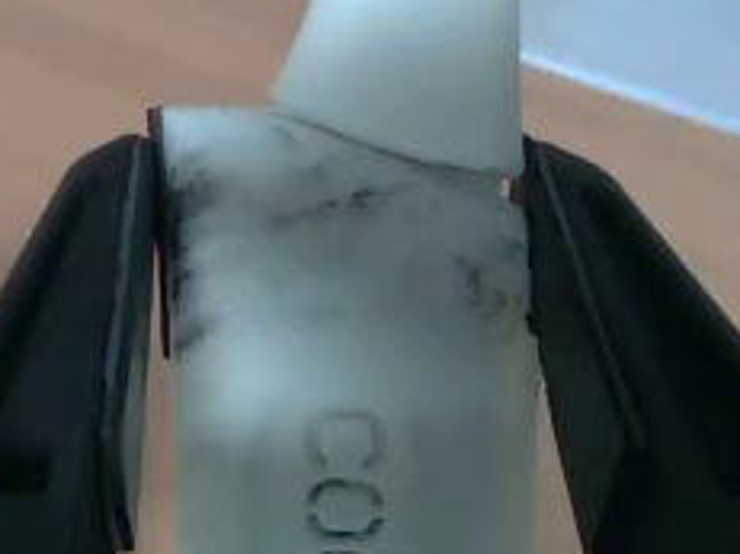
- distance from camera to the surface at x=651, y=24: 23.0 inches.
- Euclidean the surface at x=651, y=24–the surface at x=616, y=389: 20.9 inches.
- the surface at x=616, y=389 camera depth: 3.7 inches.
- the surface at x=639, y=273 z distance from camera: 4.2 inches.
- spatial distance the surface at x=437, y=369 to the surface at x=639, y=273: 1.0 inches.
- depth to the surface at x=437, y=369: 4.7 inches.
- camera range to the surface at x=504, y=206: 4.7 inches.
